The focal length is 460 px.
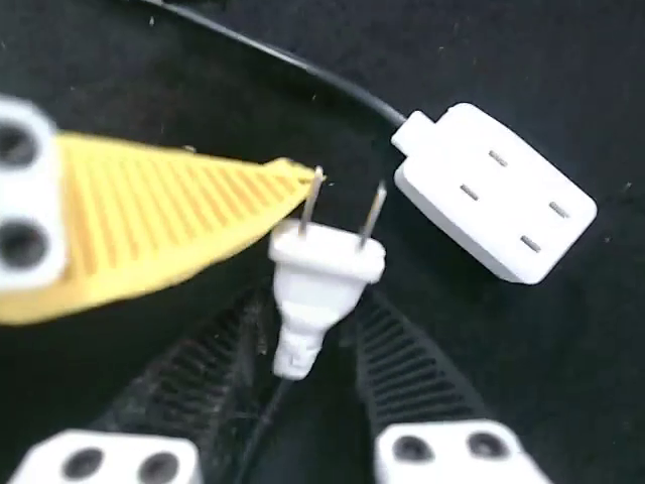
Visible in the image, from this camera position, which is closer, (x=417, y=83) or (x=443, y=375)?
(x=443, y=375)

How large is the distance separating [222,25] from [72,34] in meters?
0.045

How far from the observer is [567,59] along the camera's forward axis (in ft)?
0.473

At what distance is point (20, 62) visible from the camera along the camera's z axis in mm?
136

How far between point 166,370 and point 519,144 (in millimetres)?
106

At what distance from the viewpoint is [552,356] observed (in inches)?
5.79

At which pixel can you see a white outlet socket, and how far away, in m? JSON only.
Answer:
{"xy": [496, 195], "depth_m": 0.126}

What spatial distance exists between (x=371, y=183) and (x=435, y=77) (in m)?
0.038

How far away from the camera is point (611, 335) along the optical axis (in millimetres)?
148

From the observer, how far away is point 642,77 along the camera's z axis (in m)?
0.146

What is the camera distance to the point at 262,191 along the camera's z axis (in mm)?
90

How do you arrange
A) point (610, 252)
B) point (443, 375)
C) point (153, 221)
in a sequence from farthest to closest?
point (610, 252) > point (443, 375) > point (153, 221)

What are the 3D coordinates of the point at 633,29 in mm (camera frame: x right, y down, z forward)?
(101, -66, 145)

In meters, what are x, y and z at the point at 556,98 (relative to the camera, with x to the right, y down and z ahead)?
(0.075, -0.043, 0.144)

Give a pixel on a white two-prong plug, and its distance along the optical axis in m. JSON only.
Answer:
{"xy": [323, 270], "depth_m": 0.103}

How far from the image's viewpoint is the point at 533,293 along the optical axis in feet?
0.480

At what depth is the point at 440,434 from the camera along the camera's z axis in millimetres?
76

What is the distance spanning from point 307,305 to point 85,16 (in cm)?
10.9

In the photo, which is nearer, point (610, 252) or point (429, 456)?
point (429, 456)
